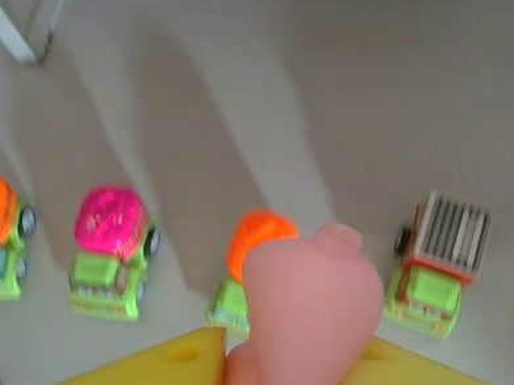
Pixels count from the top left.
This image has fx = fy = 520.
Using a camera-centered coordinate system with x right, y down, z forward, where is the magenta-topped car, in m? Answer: (-0.061, 0.026, 0.205)
